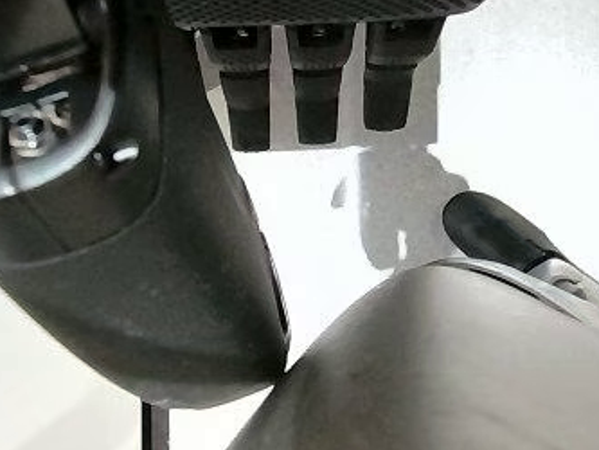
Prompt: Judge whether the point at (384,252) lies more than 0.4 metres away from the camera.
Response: Yes.

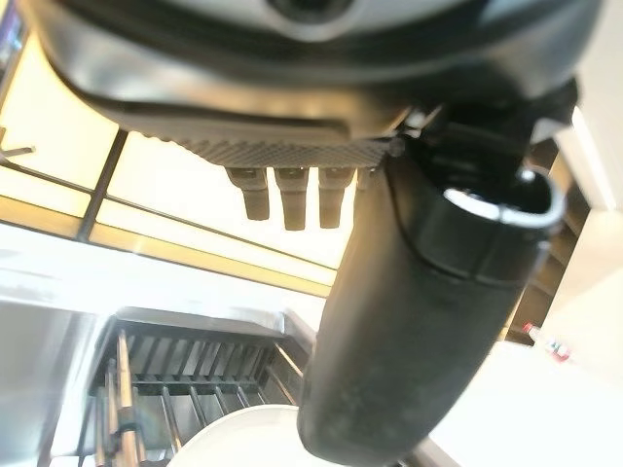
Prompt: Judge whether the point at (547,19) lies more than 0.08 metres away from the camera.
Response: No.

